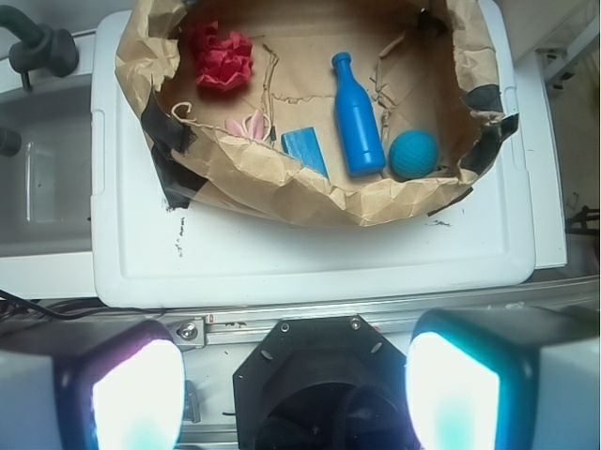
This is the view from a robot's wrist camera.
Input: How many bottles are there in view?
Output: One
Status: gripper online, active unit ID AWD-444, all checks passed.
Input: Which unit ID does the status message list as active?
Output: AWD-444
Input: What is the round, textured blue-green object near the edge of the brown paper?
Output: It's a small ball with a bumpy surface.
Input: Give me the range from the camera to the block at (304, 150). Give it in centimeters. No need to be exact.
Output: About 27 cm.
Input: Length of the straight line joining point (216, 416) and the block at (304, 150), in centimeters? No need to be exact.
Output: About 25 cm.
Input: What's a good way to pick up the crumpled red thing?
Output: Close the fingers on it gently, as it looks light and could be crushed by a hard squeeze.
